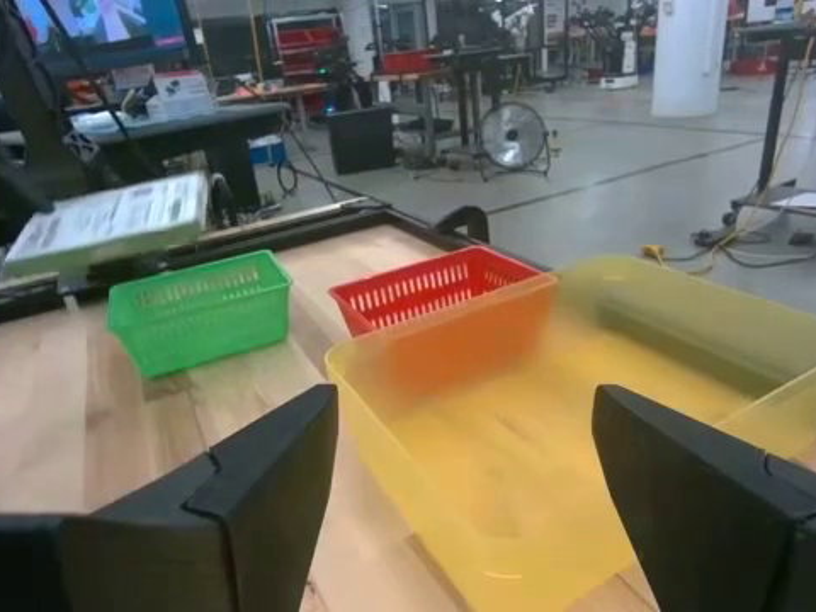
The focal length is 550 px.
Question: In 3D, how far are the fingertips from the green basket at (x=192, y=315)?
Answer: I estimate 40.1 cm.

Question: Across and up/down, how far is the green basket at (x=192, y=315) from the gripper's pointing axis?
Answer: To line the gripper up with the green basket at (x=192, y=315) in its own frame, it should move 19.7 cm to the left and 11.0 cm down.

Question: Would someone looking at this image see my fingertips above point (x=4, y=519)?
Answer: Yes.

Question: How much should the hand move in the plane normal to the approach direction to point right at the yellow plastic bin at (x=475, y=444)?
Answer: It's 2.7 cm to the right and 14.7 cm down.

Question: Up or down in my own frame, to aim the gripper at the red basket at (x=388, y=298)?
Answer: For pointing at the red basket at (x=388, y=298), the required vertical shift in the gripper frame is down.

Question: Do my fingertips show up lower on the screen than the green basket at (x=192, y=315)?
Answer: Yes.

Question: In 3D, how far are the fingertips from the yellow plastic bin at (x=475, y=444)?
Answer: I estimate 25.1 cm.

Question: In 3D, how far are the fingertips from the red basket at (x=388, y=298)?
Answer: I estimate 37.2 cm.

